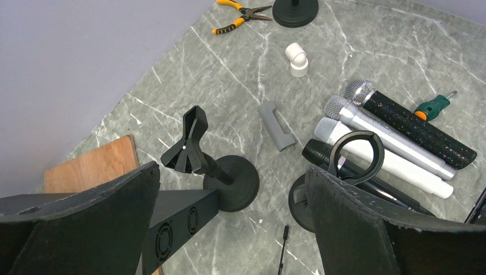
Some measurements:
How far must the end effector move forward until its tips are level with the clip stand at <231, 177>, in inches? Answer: 6.1 in in the pointing direction.
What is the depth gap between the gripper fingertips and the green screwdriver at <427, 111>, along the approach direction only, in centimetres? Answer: Roughly 23.5 cm ahead of the tips.
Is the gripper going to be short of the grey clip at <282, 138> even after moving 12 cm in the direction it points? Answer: yes
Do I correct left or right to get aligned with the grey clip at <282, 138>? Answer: Right!
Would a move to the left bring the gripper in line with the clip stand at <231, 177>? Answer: yes
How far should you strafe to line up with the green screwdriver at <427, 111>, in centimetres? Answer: Looks like 33.3 cm right.
